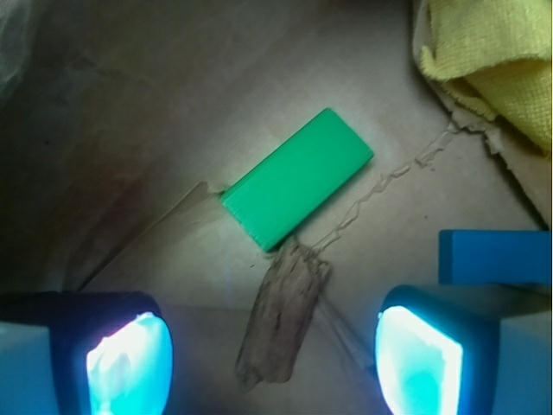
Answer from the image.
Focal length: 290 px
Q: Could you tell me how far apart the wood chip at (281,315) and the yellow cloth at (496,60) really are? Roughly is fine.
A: 12 cm
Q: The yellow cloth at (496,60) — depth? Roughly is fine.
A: 9 cm
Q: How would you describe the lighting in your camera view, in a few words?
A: Dim, with bright glowing gripper tips
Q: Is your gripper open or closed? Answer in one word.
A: Open
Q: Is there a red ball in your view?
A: No, there is no red ball in view.
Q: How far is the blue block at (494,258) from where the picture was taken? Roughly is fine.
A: 11 cm
